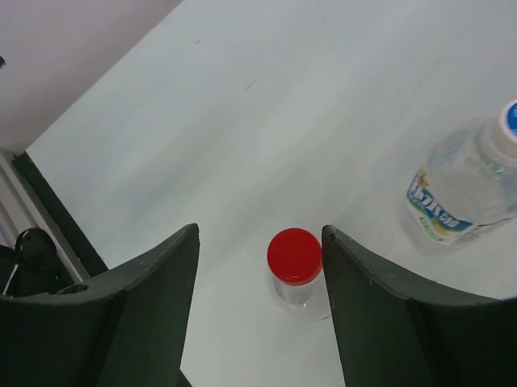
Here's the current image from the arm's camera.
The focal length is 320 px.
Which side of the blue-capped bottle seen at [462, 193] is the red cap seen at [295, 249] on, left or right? Left.
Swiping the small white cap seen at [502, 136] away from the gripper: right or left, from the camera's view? Right.
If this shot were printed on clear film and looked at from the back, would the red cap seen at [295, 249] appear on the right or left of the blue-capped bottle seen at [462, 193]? Right.
